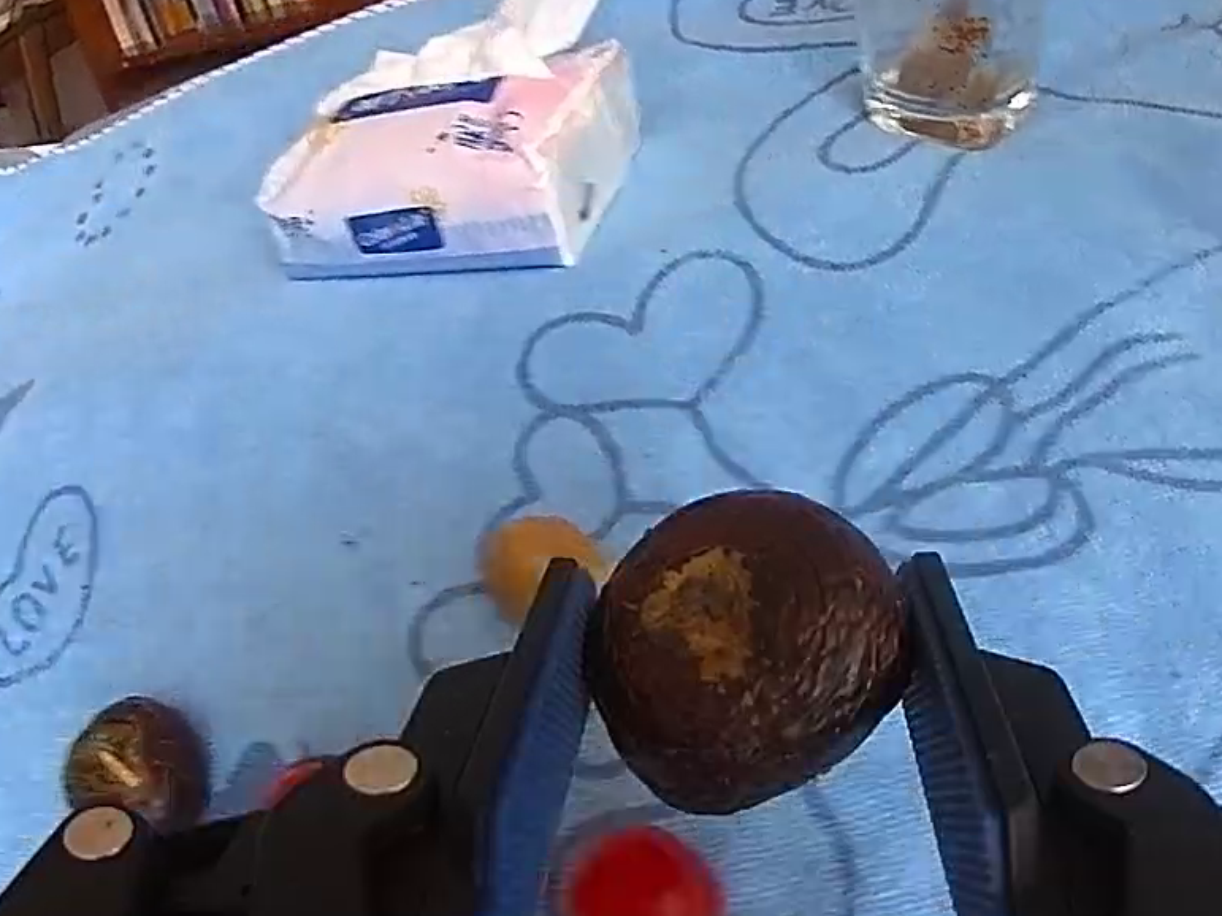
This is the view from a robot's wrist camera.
Would the dark brown fruit at pixel <748, 629> need a longer hook than the tissue pack at pixel <493, 171> to pull it in to the camera?
no
Suppose a laser rangefinder on the camera measures both. Which reflection returns sooner, the dark brown fruit at pixel <748, 629> or the tissue pack at pixel <493, 171>?
the dark brown fruit
Suppose a light puff of air blows the tissue pack at pixel <493, 171> slightly toward the camera's left. Do the tissue pack at pixel <493, 171> and the dark brown fruit at pixel <748, 629> end up closer together or further apart?
further apart
Is a small cleared corner of the counter enough for the dark brown fruit at pixel <748, 629> if it's enough for the tissue pack at pixel <493, 171>?
yes
With x increasing toward the image's left edge, which of the dark brown fruit at pixel <748, 629> or the tissue pack at pixel <493, 171> has the smaller x?
the dark brown fruit
